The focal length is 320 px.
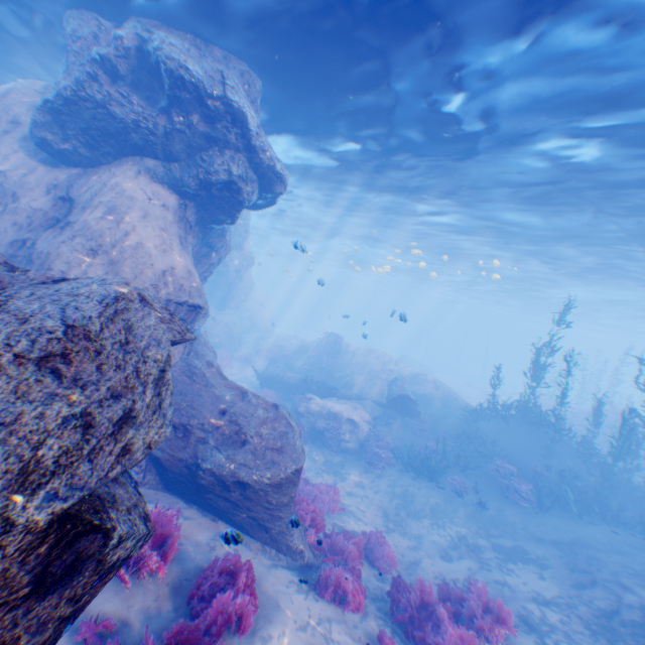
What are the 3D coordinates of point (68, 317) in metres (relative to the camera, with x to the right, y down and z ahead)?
(-2.38, -0.04, 3.02)

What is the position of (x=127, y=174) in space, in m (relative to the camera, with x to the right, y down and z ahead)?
(-5.53, -4.19, 9.15)

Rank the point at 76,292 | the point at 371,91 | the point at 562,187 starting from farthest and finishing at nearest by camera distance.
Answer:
the point at 562,187 → the point at 371,91 → the point at 76,292

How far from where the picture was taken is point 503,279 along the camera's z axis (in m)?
33.4

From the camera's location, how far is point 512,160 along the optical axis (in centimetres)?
1230

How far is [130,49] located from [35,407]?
10.5 metres

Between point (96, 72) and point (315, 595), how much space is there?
13624mm

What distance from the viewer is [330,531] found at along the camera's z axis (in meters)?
9.80

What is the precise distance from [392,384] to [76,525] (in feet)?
63.2

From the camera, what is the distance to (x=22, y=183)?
29.8 ft

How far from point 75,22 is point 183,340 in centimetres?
1134

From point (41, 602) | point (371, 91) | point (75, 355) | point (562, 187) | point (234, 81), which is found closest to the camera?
point (41, 602)

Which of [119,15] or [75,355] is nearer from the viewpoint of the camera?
[75,355]

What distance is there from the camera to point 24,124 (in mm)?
9914

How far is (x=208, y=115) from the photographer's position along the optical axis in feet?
30.0

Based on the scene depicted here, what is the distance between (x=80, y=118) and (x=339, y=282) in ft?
228

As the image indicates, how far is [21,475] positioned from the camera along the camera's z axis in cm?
214

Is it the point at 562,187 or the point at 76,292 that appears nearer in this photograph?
the point at 76,292

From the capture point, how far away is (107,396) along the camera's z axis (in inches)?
117

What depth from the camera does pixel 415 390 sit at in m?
21.4

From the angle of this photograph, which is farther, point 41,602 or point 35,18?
point 35,18

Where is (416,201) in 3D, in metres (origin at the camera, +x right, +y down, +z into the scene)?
(5.31, -6.85, 18.19)

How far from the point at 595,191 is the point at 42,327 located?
1791cm
